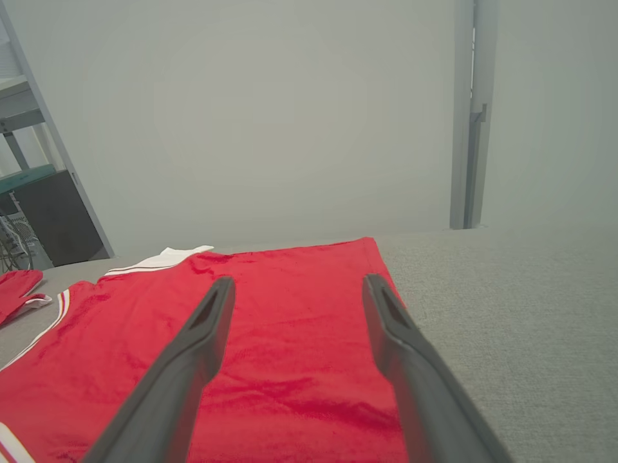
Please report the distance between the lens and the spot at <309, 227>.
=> It's roughly 80.4 cm from the lens.
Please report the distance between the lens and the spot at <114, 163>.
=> It's roughly 81.0 cm from the lens.
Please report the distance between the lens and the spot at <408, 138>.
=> It's roughly 69.1 cm from the lens.
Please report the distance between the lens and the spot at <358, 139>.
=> It's roughly 70.7 cm from the lens.
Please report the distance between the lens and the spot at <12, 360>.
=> It's roughly 30.5 cm from the lens.
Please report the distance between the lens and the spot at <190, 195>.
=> It's roughly 81.5 cm from the lens.
